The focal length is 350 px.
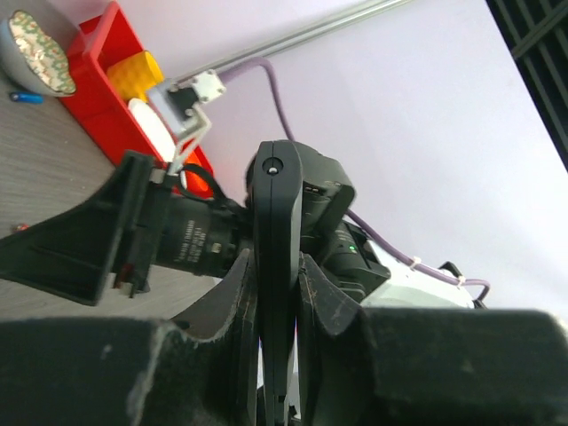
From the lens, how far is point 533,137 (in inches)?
33.44

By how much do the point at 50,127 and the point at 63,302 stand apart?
22.7 cm

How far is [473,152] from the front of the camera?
2.840 feet

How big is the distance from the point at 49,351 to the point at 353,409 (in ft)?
0.124

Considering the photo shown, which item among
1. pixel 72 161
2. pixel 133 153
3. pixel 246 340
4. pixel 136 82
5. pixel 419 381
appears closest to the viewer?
pixel 419 381

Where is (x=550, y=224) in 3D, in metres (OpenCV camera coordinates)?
(0.650, 0.025, 0.842)

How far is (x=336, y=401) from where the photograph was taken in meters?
0.055

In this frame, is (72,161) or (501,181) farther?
(501,181)

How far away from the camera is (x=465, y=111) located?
86.9 cm

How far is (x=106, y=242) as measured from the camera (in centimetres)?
22.1

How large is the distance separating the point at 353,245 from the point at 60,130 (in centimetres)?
40.5

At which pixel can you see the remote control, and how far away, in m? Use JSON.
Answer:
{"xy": [277, 204], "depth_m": 0.091}

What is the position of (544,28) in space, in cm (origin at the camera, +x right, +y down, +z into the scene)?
(153.4, -110.0, 204.0)

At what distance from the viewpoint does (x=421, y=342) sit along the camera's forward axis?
3.3cm

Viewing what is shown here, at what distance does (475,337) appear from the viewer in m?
0.033

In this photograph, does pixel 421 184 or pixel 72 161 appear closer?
pixel 72 161

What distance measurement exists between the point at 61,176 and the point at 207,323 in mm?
435

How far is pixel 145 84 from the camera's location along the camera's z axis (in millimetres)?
646
